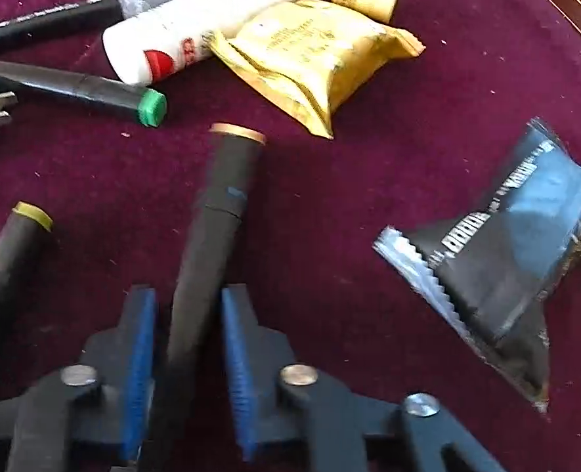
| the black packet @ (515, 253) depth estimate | 4.2 in |
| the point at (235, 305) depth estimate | 4.3 in |
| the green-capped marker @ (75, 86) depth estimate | 5.5 in |
